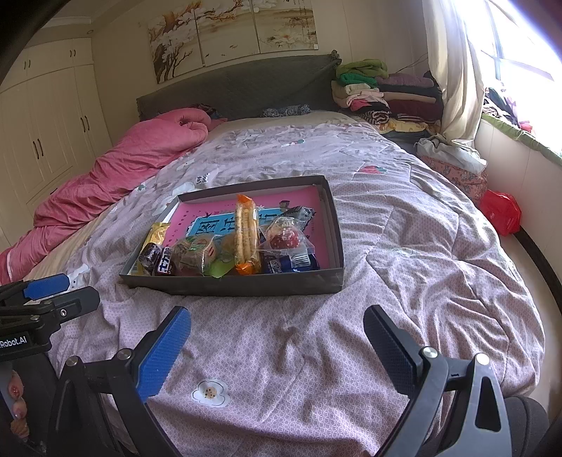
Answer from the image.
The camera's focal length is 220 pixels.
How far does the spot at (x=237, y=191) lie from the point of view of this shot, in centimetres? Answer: 40.0 centimetres
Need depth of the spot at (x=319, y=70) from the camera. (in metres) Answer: 1.476 metres
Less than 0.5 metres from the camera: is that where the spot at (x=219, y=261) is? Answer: Yep
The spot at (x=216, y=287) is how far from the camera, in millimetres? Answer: 228 millimetres
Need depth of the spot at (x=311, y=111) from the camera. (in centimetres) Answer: 155.6 centimetres
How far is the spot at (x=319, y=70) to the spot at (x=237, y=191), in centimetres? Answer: 190.7 centimetres
